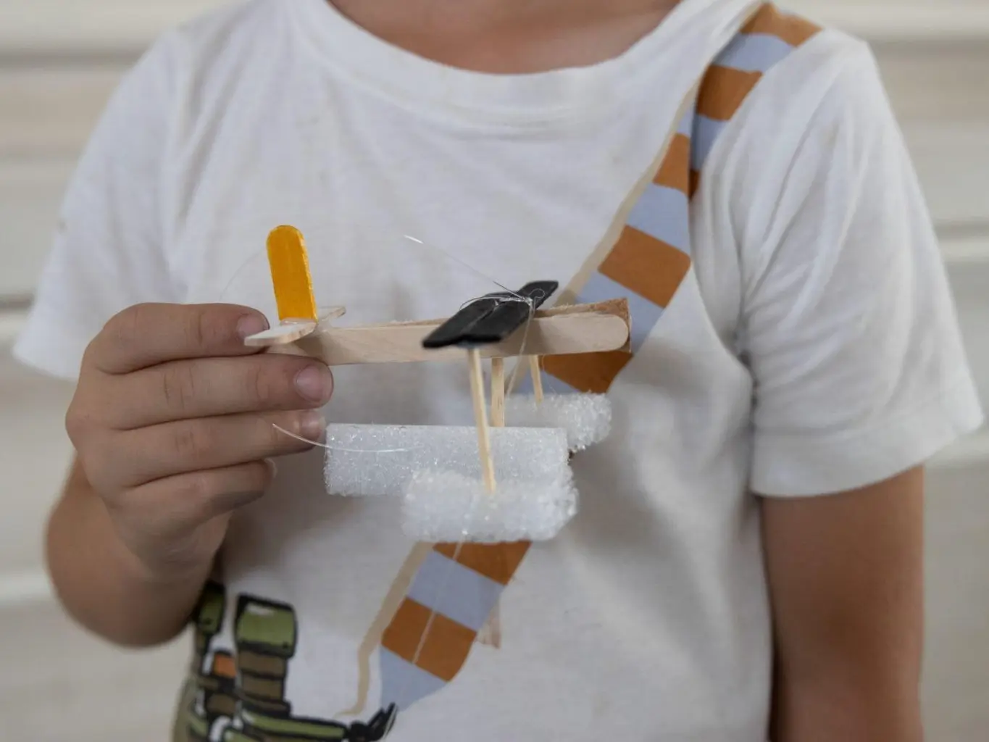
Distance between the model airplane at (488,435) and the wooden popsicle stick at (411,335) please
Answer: Estimated: 3.8cm.
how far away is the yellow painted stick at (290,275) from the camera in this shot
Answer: About 40.4cm from the camera.
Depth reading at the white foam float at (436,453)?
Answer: Roughly 41.3cm.
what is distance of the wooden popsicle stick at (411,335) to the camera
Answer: Approximately 38.4cm.
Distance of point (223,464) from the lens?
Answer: The camera is 43.0cm from point (223,464).
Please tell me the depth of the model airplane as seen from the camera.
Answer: Estimated at 39.7cm.
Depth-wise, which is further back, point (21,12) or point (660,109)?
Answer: Point (21,12).
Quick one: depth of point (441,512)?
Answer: Roughly 38.9cm.
